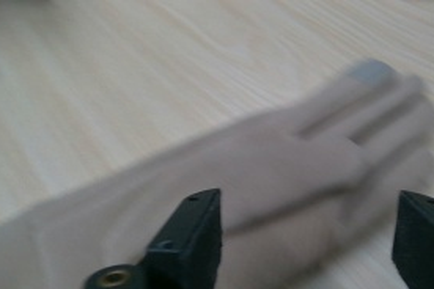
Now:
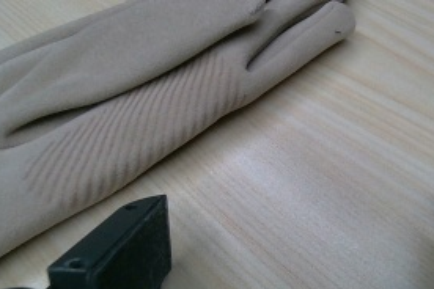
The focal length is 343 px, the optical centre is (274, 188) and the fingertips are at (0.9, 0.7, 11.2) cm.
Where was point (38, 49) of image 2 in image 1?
[153, 170]
